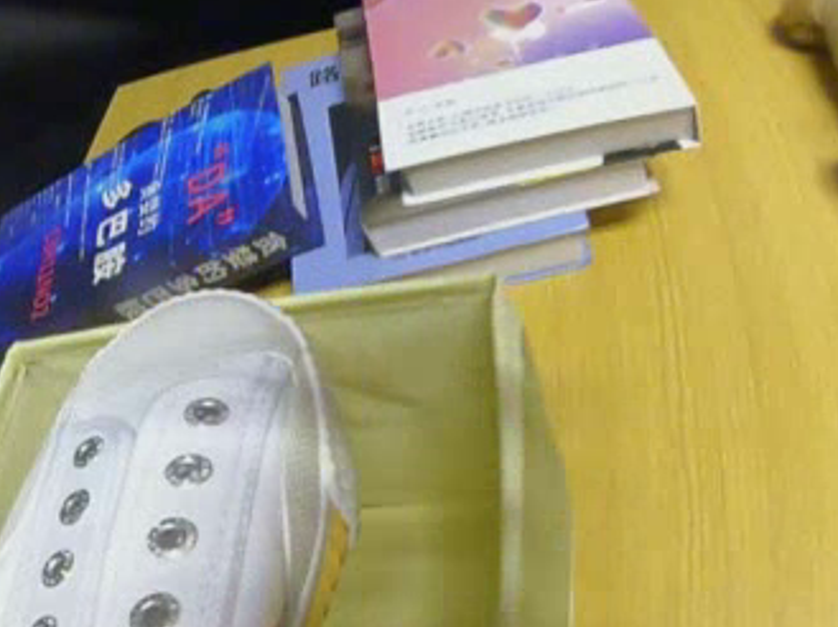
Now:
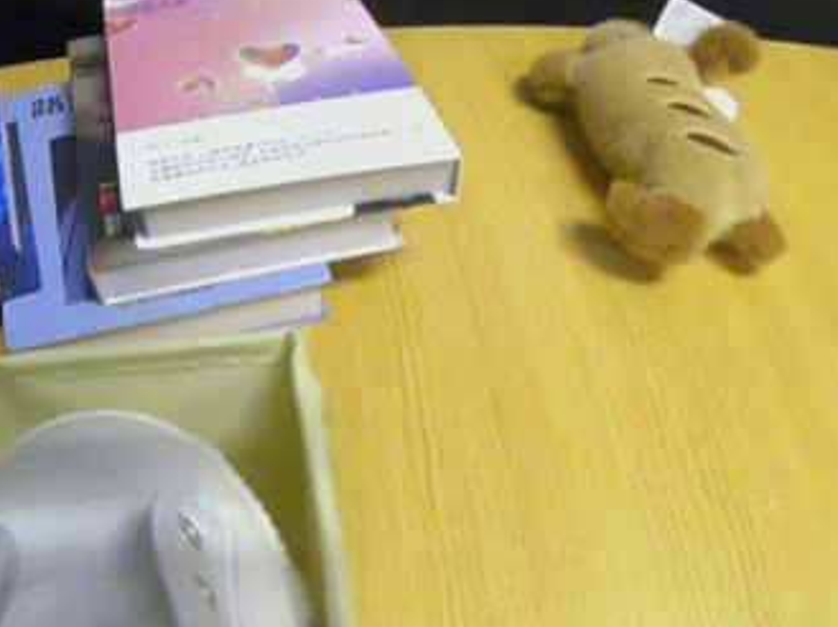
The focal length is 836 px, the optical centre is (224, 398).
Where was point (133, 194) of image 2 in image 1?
[394, 156]
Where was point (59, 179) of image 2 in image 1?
[338, 144]
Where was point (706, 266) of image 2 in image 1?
out of view
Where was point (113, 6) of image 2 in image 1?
out of view
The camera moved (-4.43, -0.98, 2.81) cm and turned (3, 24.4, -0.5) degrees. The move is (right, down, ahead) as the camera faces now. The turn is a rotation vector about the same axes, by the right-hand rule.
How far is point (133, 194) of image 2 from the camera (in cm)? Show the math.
In image 1: (394, 156)
Lens distortion: too large to triangulate
Depth by eye ≈ 36.6 cm
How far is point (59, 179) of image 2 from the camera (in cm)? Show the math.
In image 1: (338, 144)
Lens distortion: too large to triangulate
Depth by eye ≈ 46.1 cm
